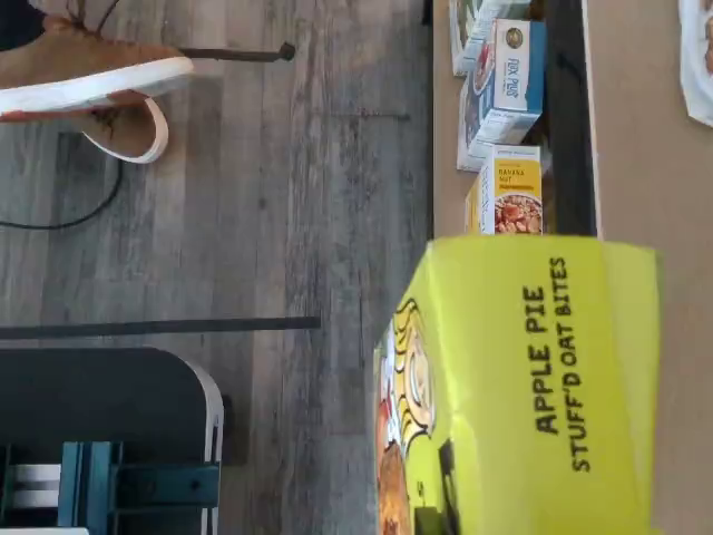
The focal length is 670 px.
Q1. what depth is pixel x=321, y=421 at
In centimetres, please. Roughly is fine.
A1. 102

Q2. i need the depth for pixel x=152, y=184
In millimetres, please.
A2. 1101

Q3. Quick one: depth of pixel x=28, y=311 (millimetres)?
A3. 1047

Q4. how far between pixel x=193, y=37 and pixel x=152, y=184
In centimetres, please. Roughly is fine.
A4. 28

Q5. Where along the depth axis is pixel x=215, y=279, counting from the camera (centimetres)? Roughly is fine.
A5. 107

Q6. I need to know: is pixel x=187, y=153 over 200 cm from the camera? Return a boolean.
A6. False

